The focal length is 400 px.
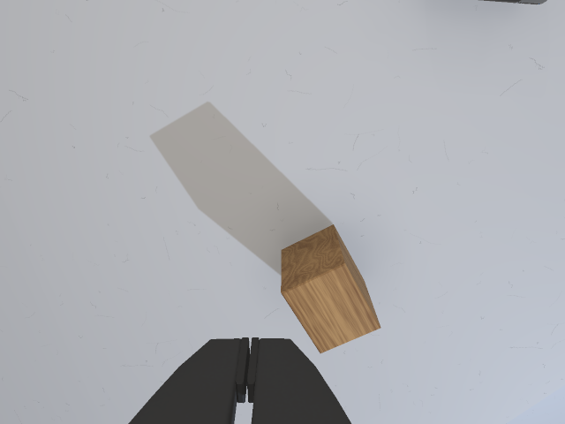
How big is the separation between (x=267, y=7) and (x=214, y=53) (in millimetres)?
33

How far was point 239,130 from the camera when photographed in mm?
210

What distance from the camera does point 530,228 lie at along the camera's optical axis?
0.232 m

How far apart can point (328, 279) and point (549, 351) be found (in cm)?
18.4

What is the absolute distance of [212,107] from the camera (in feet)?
0.675

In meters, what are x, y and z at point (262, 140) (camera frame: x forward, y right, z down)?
(0.212, -0.011, -0.038)

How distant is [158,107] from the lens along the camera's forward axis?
8.10 inches

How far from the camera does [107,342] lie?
263mm

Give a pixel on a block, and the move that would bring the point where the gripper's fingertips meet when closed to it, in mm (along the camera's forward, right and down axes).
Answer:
(327, 290), offset (89, 30, 3)

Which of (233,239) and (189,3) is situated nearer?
(189,3)

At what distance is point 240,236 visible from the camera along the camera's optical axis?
234 mm

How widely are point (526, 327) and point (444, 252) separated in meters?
0.083

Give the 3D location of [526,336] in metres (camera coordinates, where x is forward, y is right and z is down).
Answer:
(0.262, 0.161, 0.082)

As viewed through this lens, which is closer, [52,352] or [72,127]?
[72,127]

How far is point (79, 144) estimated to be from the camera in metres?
0.213

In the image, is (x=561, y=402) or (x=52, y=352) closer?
(x=52, y=352)

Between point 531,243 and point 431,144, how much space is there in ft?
0.297

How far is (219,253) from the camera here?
0.781ft
